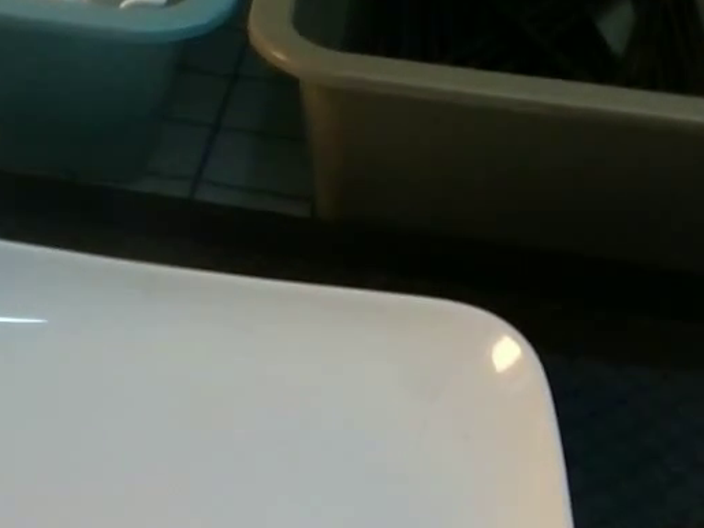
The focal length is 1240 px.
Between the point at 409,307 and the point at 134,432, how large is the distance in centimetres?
9.8

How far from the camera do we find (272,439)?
384mm

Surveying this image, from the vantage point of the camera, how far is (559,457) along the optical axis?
374 mm

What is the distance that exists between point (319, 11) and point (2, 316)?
17.0 centimetres

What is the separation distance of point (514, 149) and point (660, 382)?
3.70 inches

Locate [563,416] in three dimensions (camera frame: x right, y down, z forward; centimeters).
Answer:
(6.9, 5.0, 41.8)

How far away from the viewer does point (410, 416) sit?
1.291 feet

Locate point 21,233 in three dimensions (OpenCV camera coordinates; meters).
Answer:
(-0.121, -0.012, 0.446)

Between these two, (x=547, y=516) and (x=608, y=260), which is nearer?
(x=547, y=516)

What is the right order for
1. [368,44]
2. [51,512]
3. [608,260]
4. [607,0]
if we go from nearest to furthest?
[51,512] → [608,260] → [368,44] → [607,0]

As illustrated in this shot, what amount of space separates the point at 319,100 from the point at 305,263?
0.068m

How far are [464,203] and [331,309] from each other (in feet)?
0.223

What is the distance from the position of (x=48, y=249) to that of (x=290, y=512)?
0.122m

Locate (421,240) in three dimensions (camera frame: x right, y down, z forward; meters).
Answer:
(0.025, -0.009, 0.453)

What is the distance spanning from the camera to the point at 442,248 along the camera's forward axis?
0.454 meters

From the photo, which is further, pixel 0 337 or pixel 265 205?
pixel 265 205

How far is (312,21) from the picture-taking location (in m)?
0.460

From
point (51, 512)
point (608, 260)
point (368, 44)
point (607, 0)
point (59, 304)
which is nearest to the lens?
point (51, 512)

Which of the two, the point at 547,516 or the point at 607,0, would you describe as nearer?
the point at 547,516

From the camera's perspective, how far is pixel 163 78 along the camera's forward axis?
0.444 m

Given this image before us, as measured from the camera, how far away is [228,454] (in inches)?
14.90

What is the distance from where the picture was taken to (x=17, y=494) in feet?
1.174

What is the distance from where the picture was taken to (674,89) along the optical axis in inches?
21.72
